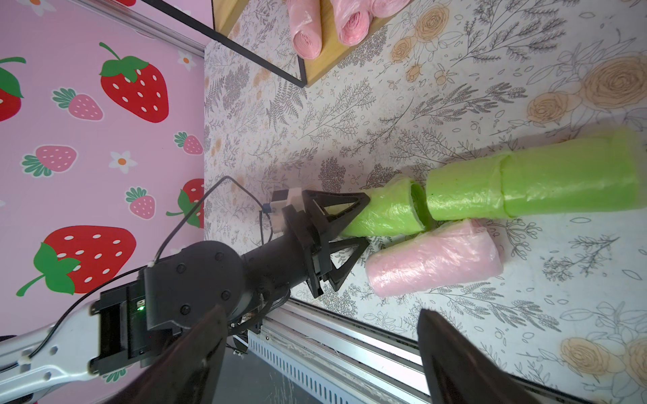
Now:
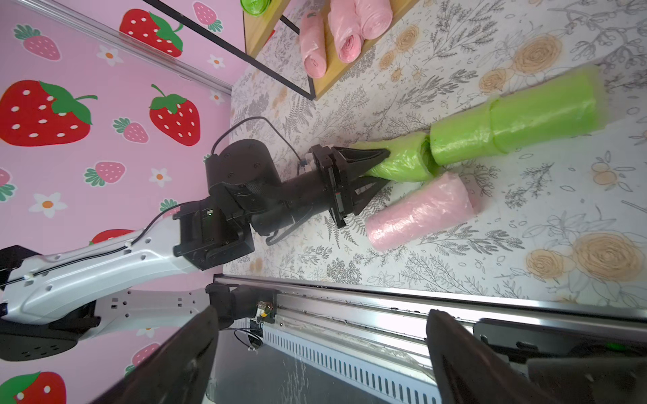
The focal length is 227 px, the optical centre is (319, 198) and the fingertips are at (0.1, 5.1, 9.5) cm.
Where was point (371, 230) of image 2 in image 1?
[373, 276]
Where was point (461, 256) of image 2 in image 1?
[478, 319]
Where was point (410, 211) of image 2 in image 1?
[421, 263]
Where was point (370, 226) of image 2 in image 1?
[372, 271]
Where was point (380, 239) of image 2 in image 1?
[383, 287]
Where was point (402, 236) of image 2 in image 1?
[410, 287]
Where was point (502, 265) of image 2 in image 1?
[529, 342]
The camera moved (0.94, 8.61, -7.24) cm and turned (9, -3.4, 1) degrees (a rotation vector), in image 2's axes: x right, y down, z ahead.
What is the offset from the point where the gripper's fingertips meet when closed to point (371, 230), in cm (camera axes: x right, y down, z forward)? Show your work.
In image 1: (373, 276)
Lens distortion: small
Without the rotation = (373, 276) rotated by (-9, 3.4, -1) degrees = (394, 319)
Disparity in y = 319 - 230 = 89 px
Pixels from centre = 319 - 198 = 121 px
Depth = (focal length · move down - pixels from centre · move ahead) / disparity = (227 · 8.61 - 121 · (-7.24)) / 89 = (1954.47 - (-876.04)) / 89 = 2830.51 / 89 = 31.8 cm
Right of the camera ≈ 7.4 cm
Down from the camera ≈ 4.2 cm
From the fingertips = (right, down, depth) - fingertips = (7.4, 4.2, 31.8) - (0.1, 5.1, 9.5) = (7.3, -0.9, 22.3) cm
Would closing now pinch that exact spot? no
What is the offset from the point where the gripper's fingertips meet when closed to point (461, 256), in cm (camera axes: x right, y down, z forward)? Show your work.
In image 1: (478, 319)
Lens distortion: small
Without the rotation = (478, 319) rotated by (-9, 3.4, -1) degrees = (521, 374)
Disparity in y = 374 - 256 = 118 px
Pixels from centre = 374 - 198 = 176 px
Depth = (focal length · move down - pixels from centre · move ahead) / disparity = (227 · 8.61 - 176 · (-7.24)) / 118 = (1954.47 - (-1274.24)) / 118 = 3228.71 / 118 = 27.4 cm
Right of the camera ≈ 17.2 cm
Down from the camera ≈ 6.5 cm
From the fingertips = (right, down, depth) - fingertips = (17.2, 6.5, 27.4) - (0.1, 5.1, 9.5) = (17.1, 1.4, 17.9) cm
Would closing now pinch that exact spot? no
